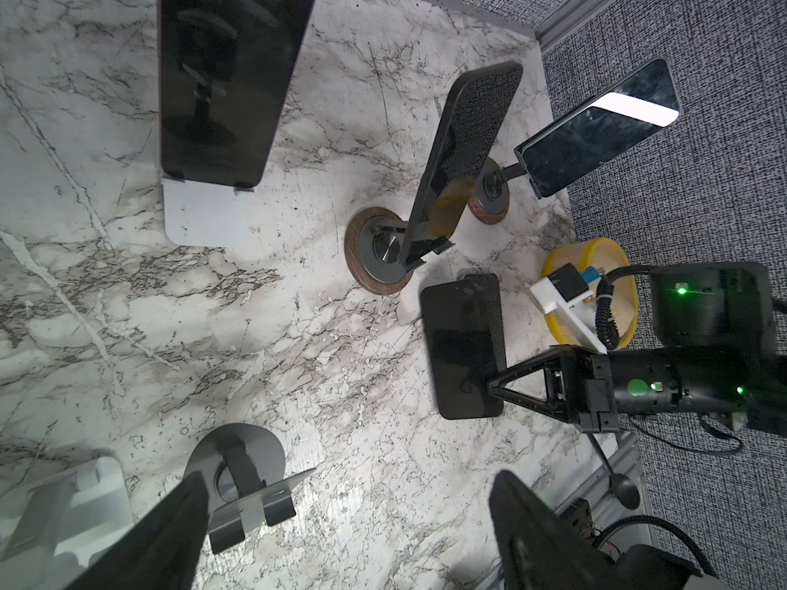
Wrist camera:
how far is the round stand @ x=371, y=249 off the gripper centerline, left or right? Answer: From here, 2.9 cm to the right.
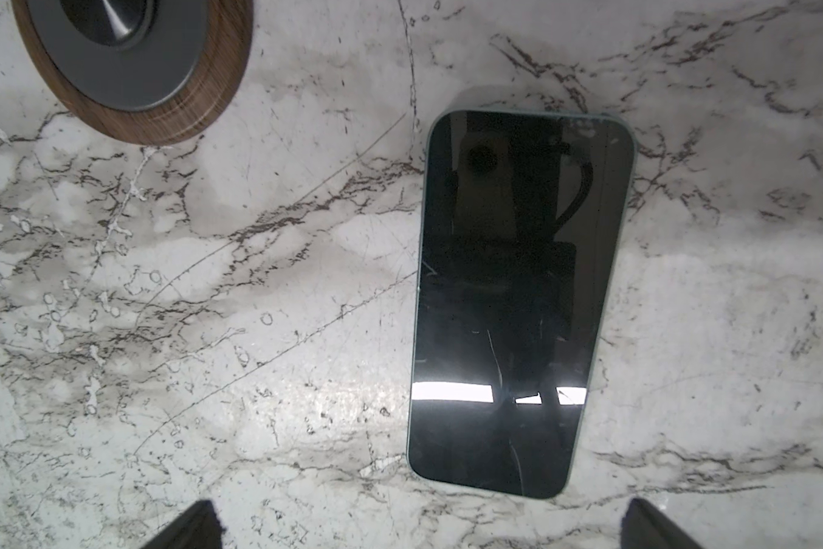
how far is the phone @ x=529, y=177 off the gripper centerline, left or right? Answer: From here, 4.1 cm to the right.
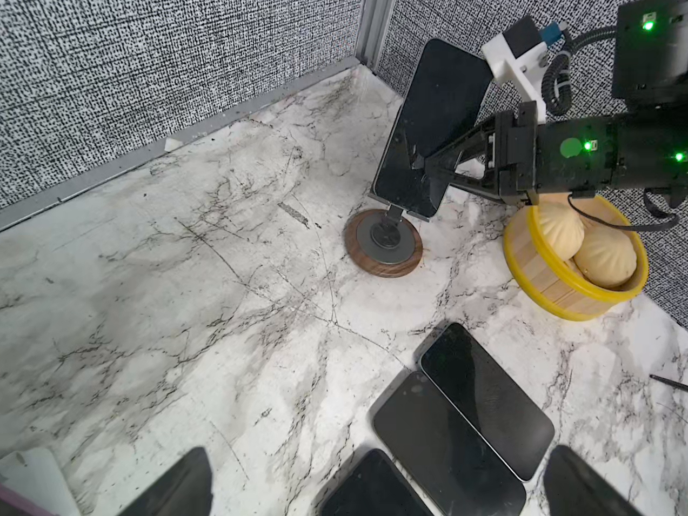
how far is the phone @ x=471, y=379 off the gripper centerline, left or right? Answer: From here, 10.0 cm to the right.
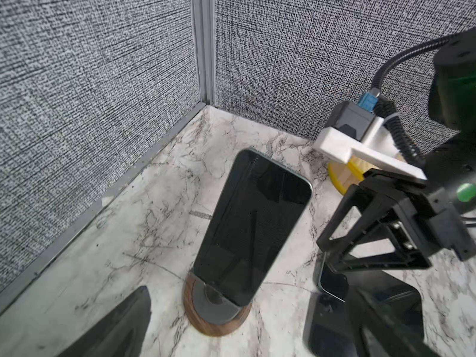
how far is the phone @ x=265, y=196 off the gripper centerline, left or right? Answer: From here, 1.7 cm to the right.
